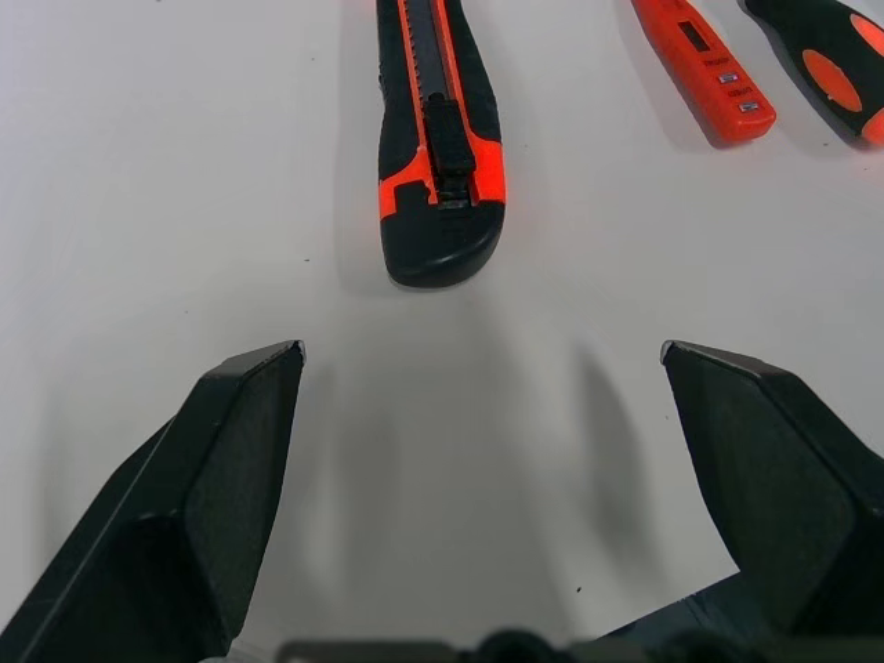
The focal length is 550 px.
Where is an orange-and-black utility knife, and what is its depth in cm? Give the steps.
Pixel: (444, 183)
Edges: (380, 143), (500, 142)
Span in the image = √((500 - 380)² + (143 - 142)²) = 120 px
Physical span ≈ 3.4 cm
Depth = focal length · physical span / span in the image = 550 · 3.4 / 120 = 15.6 cm
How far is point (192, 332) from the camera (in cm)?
13.5
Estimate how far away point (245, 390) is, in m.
0.07
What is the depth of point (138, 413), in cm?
12.8
